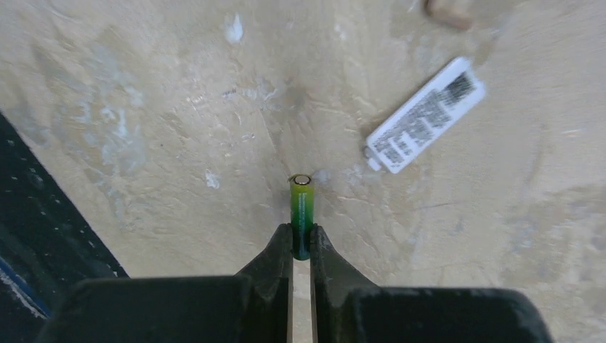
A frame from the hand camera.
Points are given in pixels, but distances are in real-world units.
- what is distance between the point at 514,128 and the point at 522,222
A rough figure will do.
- 0.06 m or so.
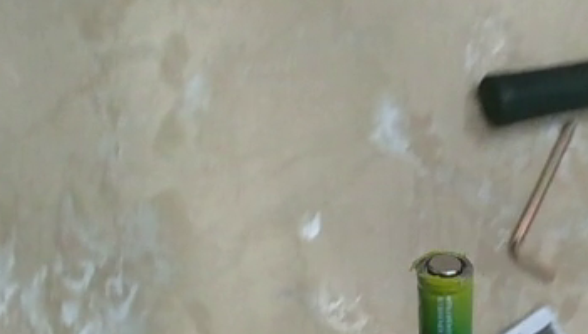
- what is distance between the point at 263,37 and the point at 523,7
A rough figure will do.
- 0.10 m or so.
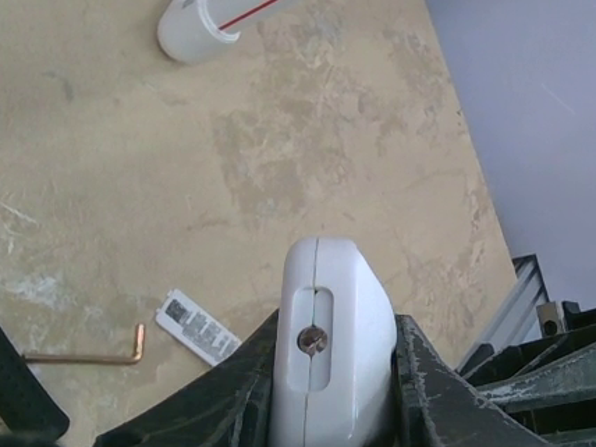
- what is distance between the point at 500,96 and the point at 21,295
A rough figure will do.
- 0.60 m or so.
